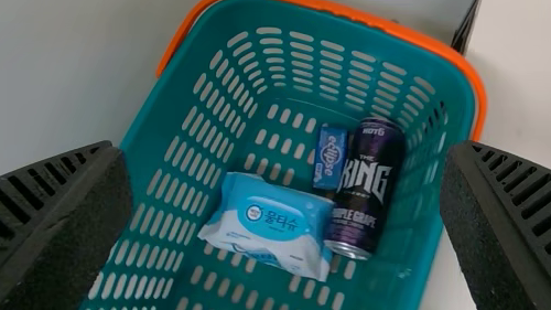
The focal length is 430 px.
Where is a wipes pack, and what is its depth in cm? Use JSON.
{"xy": [270, 225], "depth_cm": 47.0}
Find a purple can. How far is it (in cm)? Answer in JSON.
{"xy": [368, 186], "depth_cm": 46.6}
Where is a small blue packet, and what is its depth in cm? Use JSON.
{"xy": [330, 157], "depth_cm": 51.6}
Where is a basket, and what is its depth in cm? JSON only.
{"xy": [404, 300], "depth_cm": 30.6}
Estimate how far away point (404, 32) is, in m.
0.393
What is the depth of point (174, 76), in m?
0.368
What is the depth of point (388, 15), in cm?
61.7
